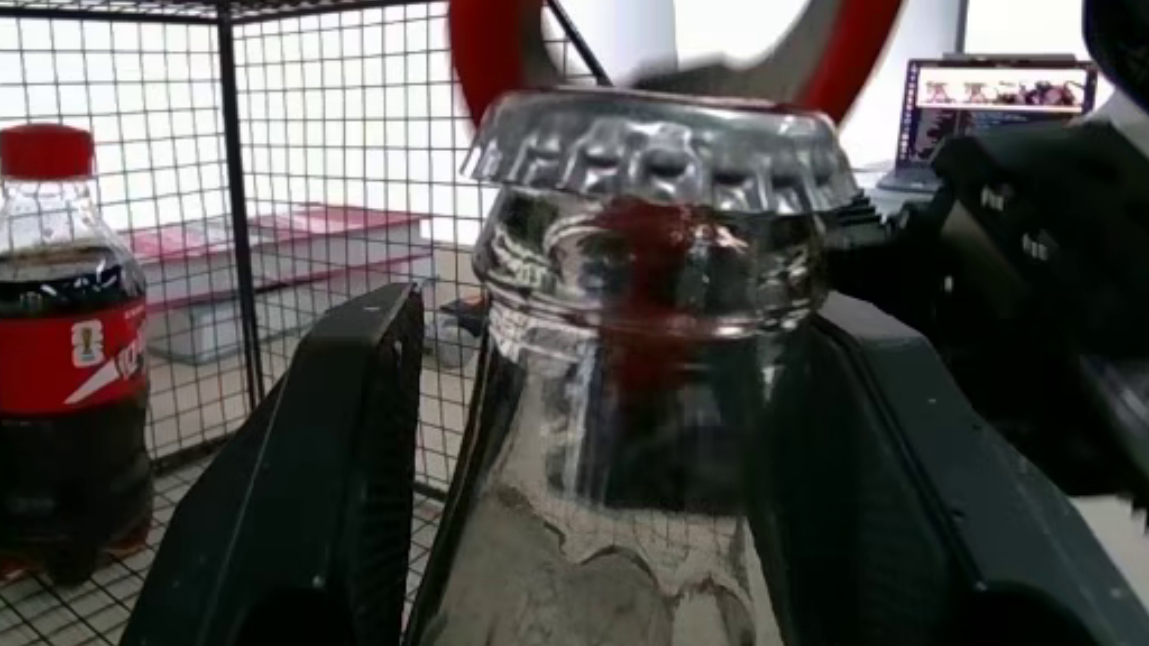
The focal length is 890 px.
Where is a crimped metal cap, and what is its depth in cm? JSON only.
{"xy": [577, 140], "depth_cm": 7.1}
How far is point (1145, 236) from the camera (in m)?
0.117
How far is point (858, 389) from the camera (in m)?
0.074
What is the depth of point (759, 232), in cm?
7.2
